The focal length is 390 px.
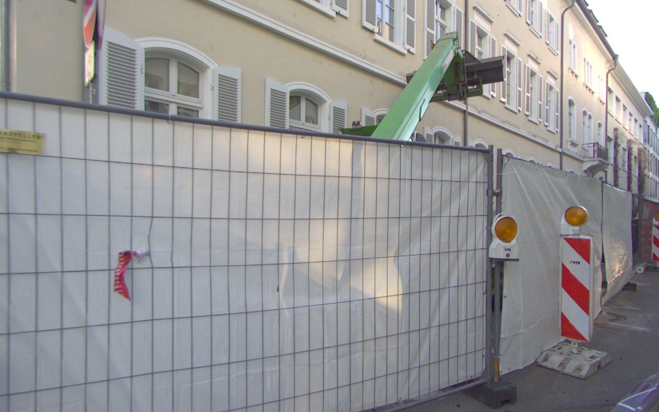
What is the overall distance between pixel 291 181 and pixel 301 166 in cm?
12

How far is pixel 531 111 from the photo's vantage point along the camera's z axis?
1807 cm

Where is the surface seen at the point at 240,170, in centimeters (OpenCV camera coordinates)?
(-51, -20, 225)

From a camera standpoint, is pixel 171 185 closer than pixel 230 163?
Yes

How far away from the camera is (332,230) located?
2535 mm

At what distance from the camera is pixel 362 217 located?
2.63 m

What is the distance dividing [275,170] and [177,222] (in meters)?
0.63

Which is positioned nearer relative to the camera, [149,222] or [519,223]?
[149,222]

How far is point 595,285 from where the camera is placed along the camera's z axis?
8.37m

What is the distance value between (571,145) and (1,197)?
2633 cm

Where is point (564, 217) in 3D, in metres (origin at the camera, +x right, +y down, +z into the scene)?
(2.46, 0.12, 4.21)

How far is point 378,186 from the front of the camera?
2688 millimetres

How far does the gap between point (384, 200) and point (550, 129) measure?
68.3ft

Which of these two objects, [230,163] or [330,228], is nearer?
[230,163]

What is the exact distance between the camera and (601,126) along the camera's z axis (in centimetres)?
2870

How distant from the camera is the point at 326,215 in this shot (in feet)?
8.25

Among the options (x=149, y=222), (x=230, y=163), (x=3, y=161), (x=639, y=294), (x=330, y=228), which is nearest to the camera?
(x=3, y=161)

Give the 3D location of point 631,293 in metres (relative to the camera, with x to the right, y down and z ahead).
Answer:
(5.73, 1.60, 7.64)

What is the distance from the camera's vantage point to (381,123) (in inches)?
202

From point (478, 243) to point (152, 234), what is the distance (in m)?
2.46

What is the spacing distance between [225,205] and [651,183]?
6241 cm

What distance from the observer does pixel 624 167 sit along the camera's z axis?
36.2m

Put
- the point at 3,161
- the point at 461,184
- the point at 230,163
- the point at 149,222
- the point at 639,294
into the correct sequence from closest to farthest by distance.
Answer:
the point at 3,161
the point at 149,222
the point at 230,163
the point at 461,184
the point at 639,294
